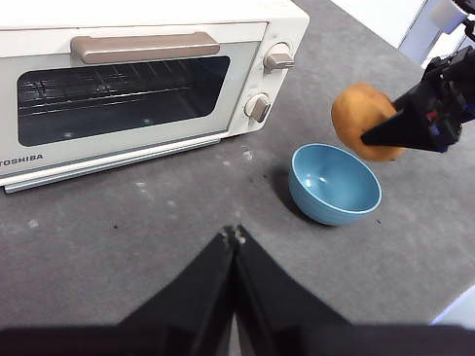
To point the jaws dead-on at the beige handle, how much should they move horizontally and vertically in the gripper's own frame? Report lengths in mm. Count right and down as positive.

[-57, -21]

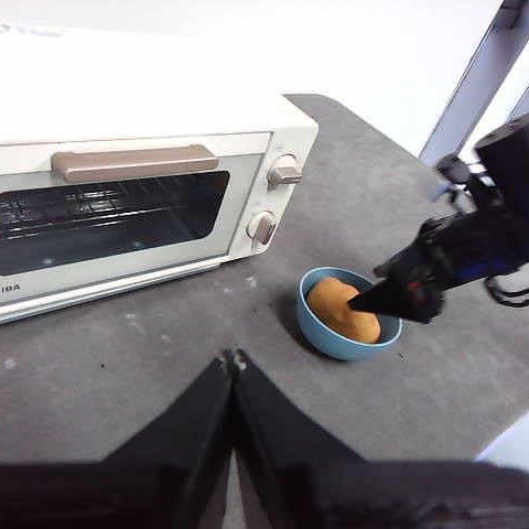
To point the jaws dead-on at the beige handle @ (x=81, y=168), how much should they move horizontally and vertically in the gripper's own frame? Report lengths in mm. Positive means right and down.

[-110, -10]

